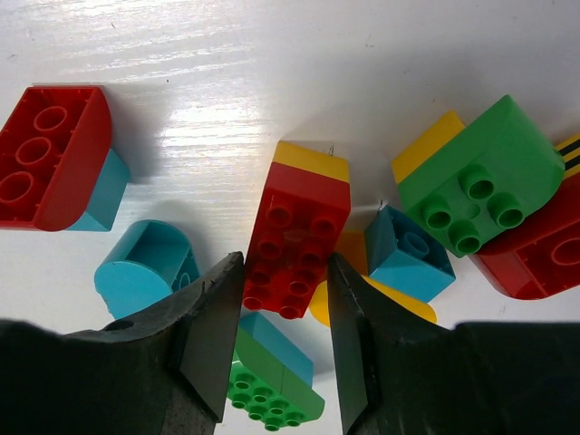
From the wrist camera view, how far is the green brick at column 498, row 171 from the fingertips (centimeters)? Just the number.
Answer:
8.5
